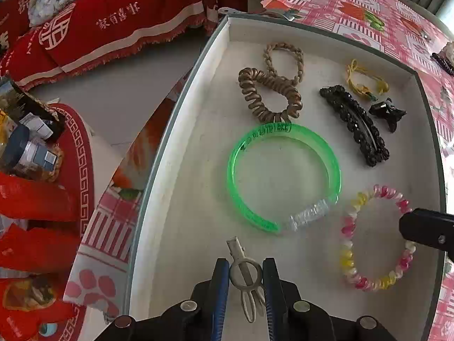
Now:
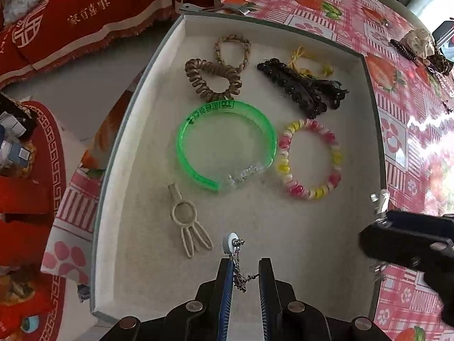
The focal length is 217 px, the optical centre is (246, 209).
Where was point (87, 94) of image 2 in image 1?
[117, 99]
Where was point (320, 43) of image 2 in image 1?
[372, 55]
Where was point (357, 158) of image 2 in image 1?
[416, 189]
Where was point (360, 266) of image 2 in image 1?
[414, 306]
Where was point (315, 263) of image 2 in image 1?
[371, 305]
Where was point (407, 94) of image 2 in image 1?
out of view
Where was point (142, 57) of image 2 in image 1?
[174, 64]
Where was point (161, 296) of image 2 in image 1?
hidden
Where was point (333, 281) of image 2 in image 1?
[385, 322]
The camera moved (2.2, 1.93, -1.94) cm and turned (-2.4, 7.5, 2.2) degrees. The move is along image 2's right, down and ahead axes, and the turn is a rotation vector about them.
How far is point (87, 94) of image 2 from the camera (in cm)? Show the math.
Match in image 1: (117, 99)
Lens distortion: too large to triangulate
Depth by eye ≈ 67.8 cm
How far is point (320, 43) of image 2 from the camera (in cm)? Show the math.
Match in image 1: (372, 55)
Lens distortion: too large to triangulate
Depth by eye ≈ 18.0 cm
